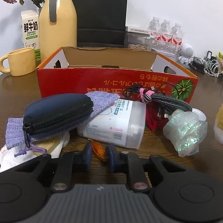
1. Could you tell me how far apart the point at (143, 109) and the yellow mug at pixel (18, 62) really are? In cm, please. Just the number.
38.4
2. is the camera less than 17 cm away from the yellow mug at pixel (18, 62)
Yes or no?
no
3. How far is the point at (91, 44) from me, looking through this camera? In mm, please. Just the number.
528
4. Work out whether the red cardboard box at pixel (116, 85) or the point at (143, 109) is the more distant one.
red cardboard box at pixel (116, 85)
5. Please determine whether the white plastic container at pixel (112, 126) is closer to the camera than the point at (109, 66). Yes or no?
yes
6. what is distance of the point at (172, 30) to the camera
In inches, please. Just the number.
22.8
